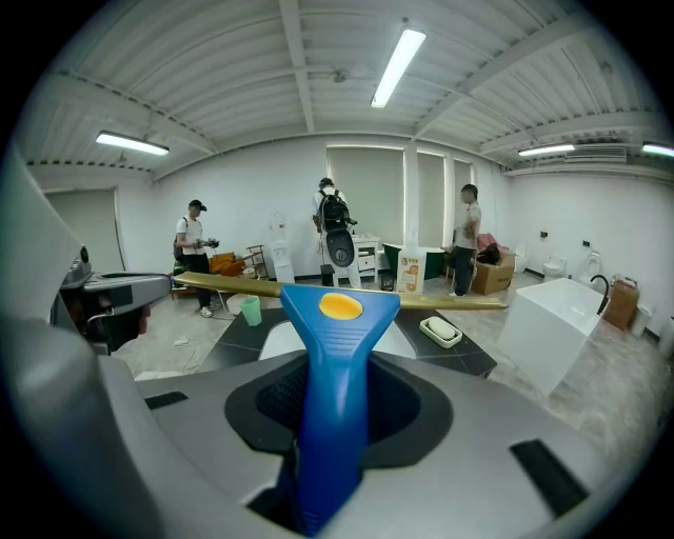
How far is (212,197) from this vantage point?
2612mm

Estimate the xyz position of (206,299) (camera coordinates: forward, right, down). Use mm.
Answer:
(2187, -2240, 457)

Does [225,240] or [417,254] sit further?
[225,240]

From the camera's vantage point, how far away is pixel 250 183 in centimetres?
265.2

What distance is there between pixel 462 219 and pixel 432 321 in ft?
13.590

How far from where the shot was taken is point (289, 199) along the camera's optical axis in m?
2.841

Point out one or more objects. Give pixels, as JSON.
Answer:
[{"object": "blue handle", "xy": [329, 388]}, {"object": "long yellow blade", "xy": [221, 282]}]

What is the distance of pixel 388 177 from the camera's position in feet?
9.718

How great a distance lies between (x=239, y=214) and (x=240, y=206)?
14.9 centimetres

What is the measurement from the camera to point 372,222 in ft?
10.507

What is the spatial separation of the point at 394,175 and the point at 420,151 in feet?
2.865

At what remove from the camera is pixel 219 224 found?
110.11 inches

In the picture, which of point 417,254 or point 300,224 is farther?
point 300,224

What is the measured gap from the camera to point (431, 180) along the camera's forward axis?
3018 millimetres

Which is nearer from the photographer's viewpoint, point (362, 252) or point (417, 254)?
point (417, 254)

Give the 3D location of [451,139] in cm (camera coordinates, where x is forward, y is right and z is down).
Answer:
(239.2, 232.5, -281.3)

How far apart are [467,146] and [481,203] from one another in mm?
1462

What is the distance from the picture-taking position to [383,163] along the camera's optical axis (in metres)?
2.868
